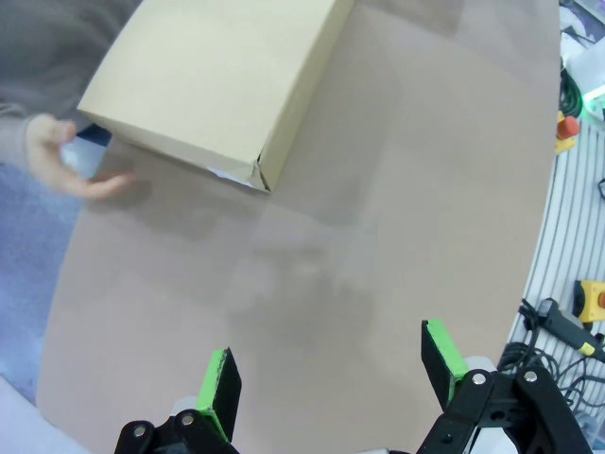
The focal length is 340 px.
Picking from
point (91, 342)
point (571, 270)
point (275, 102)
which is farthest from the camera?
point (571, 270)

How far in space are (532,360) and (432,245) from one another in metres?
0.334

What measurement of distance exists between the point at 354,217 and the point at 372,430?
27.1cm

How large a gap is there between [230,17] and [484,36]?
39.4 cm

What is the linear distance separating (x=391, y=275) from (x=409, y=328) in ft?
0.227

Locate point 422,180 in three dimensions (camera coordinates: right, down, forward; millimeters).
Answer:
(146, -66, 407)

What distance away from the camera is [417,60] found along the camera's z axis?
1.387ft

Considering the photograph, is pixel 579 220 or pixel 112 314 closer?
pixel 112 314

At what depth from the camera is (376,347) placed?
1.276 feet

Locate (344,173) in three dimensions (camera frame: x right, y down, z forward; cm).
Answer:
(4.8, -7.1, 40.8)

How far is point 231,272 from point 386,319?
191 mm

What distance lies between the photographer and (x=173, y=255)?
398 mm

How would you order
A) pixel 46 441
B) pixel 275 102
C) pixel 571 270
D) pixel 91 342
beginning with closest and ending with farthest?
pixel 275 102
pixel 91 342
pixel 571 270
pixel 46 441

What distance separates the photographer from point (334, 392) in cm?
38.3

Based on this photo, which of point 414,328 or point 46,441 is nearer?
point 414,328

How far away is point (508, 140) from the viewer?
414mm

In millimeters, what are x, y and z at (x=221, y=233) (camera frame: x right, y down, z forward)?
(-98, 0, 400)

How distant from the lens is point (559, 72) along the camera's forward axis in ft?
1.397

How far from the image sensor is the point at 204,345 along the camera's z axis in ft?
1.272

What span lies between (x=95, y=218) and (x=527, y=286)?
0.707m

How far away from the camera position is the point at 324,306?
0.393m

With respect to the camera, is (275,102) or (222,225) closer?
(275,102)

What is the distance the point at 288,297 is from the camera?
39.4cm
